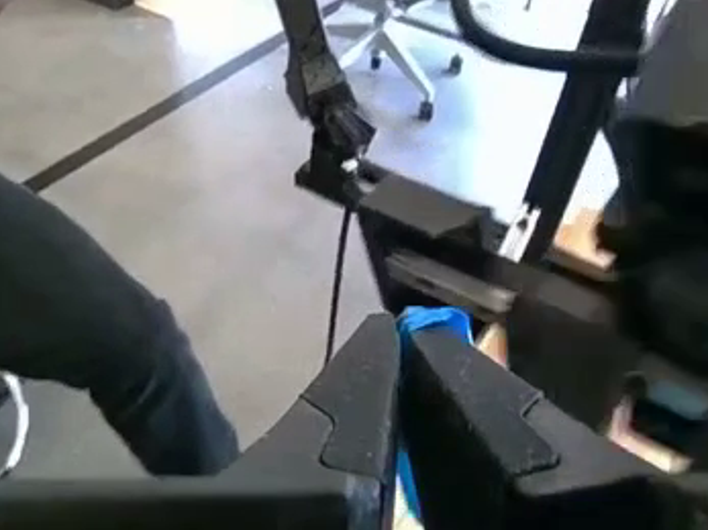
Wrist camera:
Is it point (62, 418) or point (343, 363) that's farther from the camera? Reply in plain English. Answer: Point (62, 418) is further.
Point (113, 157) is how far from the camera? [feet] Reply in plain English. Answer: Around 6.6 ft.
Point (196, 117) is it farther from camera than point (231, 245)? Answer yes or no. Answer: Yes
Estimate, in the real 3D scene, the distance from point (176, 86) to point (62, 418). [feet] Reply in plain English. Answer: It's about 4.5 ft.
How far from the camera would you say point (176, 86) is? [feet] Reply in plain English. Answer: It's roughly 7.7 ft from the lens.
